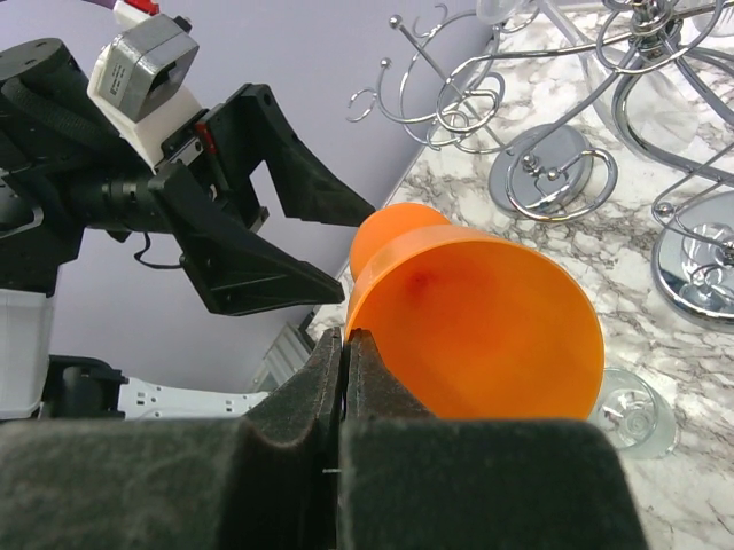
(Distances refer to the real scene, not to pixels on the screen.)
As the crow flies, the spot at (351, 219) to the spot at (6, 275) is 24.5 cm.
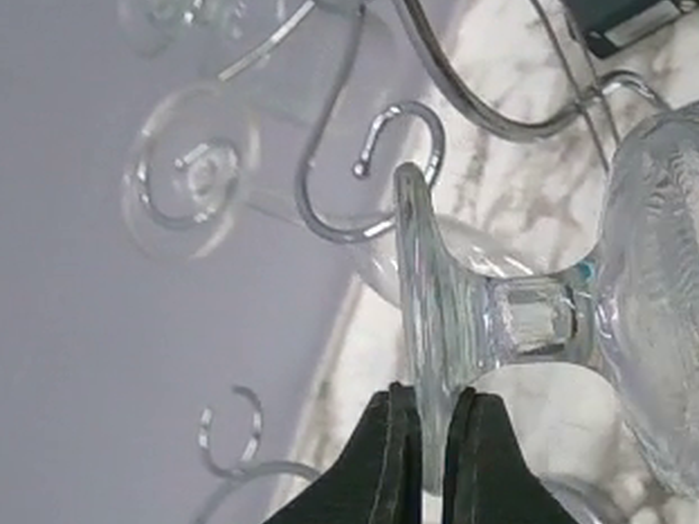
As the crow flies, the spot at (59, 1) to the spot at (232, 315) is 26.1 cm.
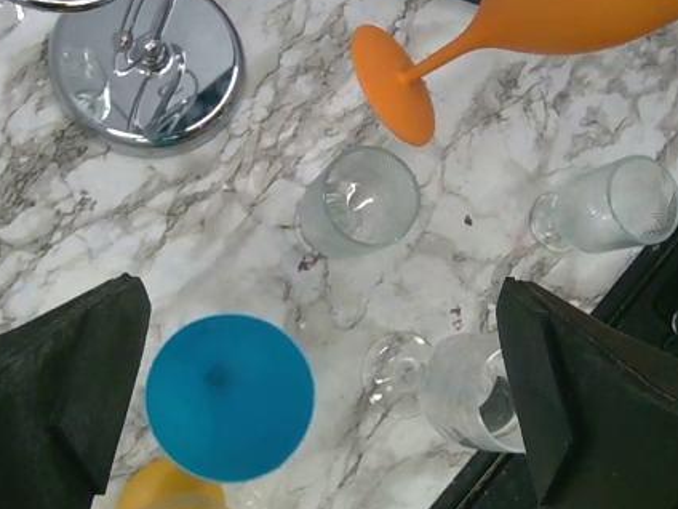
As the crow flies, the spot at (342, 156) to the spot at (167, 106) is 15.6 cm.
